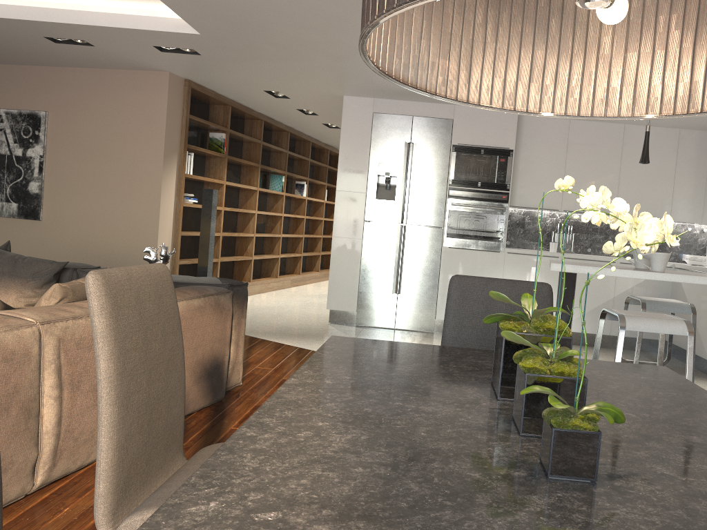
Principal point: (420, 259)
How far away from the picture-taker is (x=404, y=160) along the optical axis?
6.62m

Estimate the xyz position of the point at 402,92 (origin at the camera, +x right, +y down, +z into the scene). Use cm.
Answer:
(-18, -170, 619)

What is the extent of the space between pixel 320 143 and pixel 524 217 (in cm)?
470

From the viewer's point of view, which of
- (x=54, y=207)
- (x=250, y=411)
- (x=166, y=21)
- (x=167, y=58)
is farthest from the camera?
(x=54, y=207)

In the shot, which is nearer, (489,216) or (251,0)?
(251,0)

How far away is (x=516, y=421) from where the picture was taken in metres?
1.15

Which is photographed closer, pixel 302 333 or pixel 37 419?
pixel 37 419

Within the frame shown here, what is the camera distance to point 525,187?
6852mm

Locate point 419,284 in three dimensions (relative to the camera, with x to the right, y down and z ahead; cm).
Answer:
(-1, 28, 668)

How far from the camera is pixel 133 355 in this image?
1363mm

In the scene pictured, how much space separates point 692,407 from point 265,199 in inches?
334

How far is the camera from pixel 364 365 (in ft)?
5.02

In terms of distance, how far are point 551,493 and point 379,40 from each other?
0.75m

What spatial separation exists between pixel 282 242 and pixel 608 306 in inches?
220

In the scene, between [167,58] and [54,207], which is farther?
[54,207]

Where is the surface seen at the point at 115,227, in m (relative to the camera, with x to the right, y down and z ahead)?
(-3.20, -0.33, 6.37)

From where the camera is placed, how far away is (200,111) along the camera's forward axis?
23.9 ft

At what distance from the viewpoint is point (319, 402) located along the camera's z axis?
118cm

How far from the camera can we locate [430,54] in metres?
1.06

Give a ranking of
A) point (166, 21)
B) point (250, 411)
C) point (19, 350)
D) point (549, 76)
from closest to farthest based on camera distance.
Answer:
1. point (549, 76)
2. point (19, 350)
3. point (250, 411)
4. point (166, 21)

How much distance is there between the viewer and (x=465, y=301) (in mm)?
2147

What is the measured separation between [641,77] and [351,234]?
5.70 metres

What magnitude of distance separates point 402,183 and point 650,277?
150 inches
